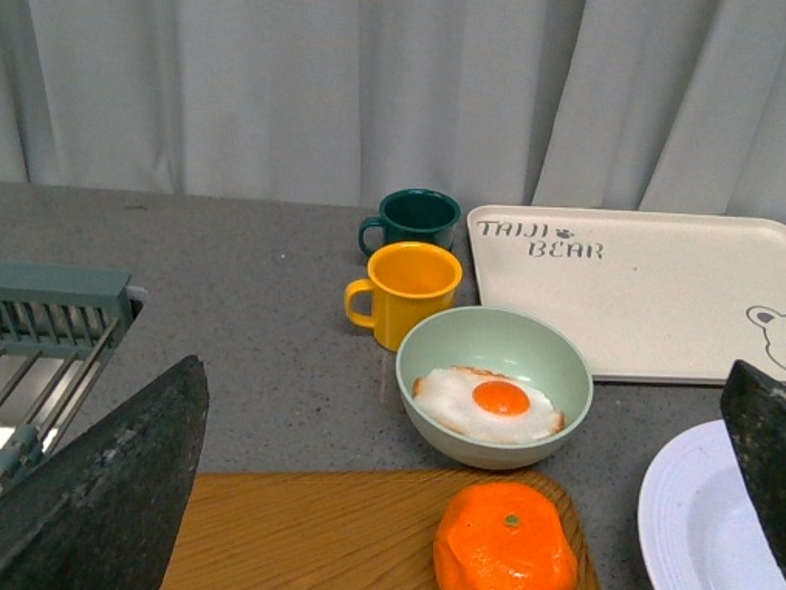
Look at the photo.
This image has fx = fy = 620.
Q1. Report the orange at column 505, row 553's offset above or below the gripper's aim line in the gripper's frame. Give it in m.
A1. 0.206 m down.

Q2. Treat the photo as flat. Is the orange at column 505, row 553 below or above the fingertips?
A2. Below.

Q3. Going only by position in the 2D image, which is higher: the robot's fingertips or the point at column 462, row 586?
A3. The robot's fingertips.

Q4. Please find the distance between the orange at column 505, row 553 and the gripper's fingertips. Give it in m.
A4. 0.238 m.

